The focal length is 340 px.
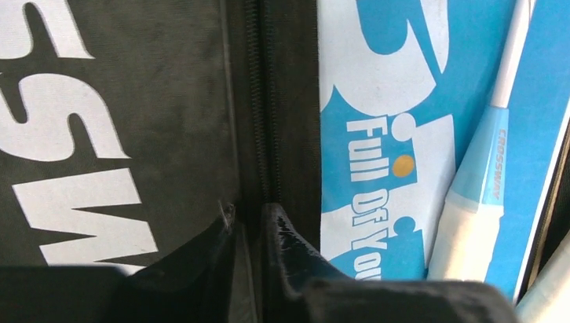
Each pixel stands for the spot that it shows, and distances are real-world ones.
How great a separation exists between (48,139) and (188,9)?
3.04 inches

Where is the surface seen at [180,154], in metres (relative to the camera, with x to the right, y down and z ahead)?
(-0.045, -0.003, 0.143)

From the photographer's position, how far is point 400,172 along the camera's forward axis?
0.541ft

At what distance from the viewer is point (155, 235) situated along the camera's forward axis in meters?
0.154

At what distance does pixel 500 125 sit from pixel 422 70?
44 millimetres

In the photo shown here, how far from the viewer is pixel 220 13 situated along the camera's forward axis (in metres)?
0.126

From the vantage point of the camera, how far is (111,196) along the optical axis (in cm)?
14.4

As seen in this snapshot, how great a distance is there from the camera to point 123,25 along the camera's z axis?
12.2cm

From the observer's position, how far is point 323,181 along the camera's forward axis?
0.514 ft

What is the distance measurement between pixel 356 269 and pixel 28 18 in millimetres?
180

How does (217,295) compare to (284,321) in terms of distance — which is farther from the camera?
(217,295)

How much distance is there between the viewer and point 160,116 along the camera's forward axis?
0.136 meters

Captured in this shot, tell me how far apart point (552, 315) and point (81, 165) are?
10.18 inches

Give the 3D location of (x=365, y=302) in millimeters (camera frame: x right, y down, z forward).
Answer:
(8, 13, 32)

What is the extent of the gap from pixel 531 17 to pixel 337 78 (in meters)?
0.093

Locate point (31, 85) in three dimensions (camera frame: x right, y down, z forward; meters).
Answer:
(-0.098, -0.029, 0.125)

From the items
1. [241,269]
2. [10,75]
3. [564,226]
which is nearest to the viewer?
[10,75]

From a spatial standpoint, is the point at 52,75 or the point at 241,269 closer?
the point at 52,75

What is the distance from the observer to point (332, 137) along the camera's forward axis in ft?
0.500

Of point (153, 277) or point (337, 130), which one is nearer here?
point (153, 277)

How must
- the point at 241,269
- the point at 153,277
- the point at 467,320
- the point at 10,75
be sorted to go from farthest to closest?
the point at 241,269 > the point at 10,75 > the point at 153,277 > the point at 467,320

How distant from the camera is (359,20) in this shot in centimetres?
14.0

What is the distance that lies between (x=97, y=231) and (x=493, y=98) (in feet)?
0.623
